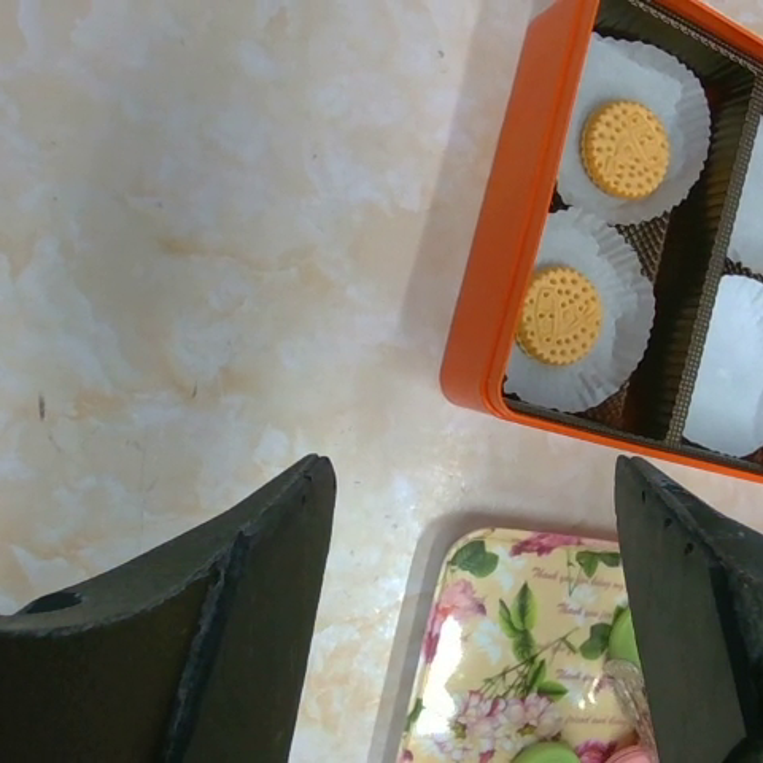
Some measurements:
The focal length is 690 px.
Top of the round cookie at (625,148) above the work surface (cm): 2
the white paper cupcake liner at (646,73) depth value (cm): 34
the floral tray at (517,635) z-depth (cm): 35
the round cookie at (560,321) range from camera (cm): 33
